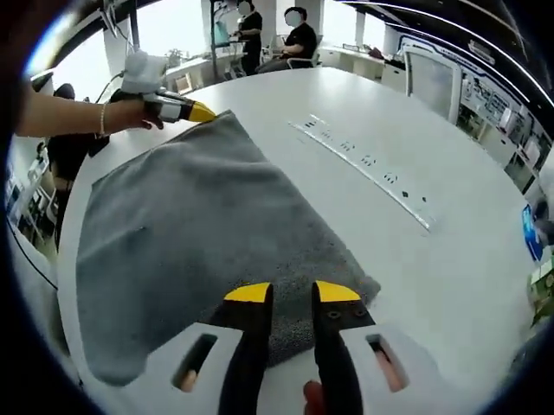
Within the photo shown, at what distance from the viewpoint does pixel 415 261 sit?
0.148 m

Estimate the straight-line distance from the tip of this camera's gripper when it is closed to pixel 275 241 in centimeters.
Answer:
4.7

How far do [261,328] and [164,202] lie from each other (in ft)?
0.650

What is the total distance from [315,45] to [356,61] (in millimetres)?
1360

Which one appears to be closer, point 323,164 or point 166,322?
point 166,322

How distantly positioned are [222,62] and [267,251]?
225.8 centimetres

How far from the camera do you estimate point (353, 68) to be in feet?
7.746

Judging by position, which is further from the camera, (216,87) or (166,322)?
(216,87)

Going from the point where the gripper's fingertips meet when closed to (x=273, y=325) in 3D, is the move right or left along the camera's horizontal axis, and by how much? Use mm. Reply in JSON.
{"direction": "left", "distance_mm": 22}

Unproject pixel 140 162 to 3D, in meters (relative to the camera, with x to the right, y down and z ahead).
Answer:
(-0.270, -0.073, 0.252)

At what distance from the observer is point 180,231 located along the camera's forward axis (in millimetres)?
168

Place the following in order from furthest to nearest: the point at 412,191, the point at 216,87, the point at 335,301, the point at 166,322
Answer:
the point at 216,87 → the point at 412,191 → the point at 166,322 → the point at 335,301

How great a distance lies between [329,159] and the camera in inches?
9.58

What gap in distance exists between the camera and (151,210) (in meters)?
0.185

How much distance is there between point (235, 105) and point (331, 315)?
43.2 centimetres

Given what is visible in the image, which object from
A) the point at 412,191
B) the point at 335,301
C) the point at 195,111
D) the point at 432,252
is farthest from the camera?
the point at 195,111

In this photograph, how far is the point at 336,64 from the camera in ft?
7.313

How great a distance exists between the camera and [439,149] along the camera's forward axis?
292mm

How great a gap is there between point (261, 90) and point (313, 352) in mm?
560

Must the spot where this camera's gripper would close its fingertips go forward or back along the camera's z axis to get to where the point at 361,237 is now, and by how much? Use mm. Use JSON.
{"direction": "forward", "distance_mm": 42}

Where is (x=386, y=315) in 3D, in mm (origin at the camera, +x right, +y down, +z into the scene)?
(86, 98, 119)

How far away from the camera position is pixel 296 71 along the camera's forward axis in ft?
2.096

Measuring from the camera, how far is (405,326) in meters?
0.109

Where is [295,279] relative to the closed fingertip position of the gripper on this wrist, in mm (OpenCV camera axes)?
(-4, 9, 13)

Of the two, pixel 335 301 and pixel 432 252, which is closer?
pixel 335 301

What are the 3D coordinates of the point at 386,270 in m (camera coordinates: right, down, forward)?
(0.093, 0.064, 0.146)

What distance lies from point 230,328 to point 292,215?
132mm
